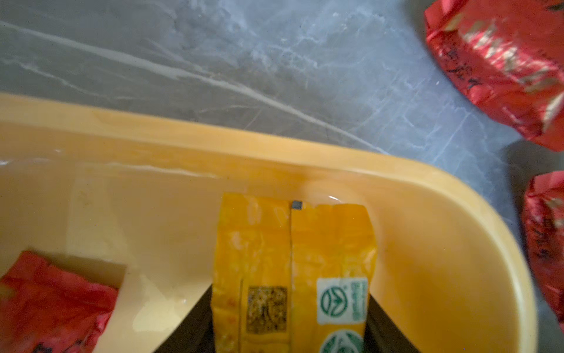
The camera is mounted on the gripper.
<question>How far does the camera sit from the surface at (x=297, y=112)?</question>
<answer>11.4 cm.</answer>
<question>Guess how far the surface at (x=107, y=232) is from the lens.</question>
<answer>10.4 cm.</answer>
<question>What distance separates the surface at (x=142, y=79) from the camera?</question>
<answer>10.5 cm.</answer>
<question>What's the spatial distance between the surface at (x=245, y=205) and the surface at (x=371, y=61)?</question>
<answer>10.9 cm.</answer>
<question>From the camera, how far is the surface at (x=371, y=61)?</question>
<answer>11.7 cm.</answer>
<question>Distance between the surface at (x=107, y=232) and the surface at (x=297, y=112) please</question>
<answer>11.9 cm.</answer>
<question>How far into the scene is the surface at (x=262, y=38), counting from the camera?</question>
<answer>11.1 cm.</answer>
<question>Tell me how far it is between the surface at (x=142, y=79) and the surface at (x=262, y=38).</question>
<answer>6.8 cm.</answer>
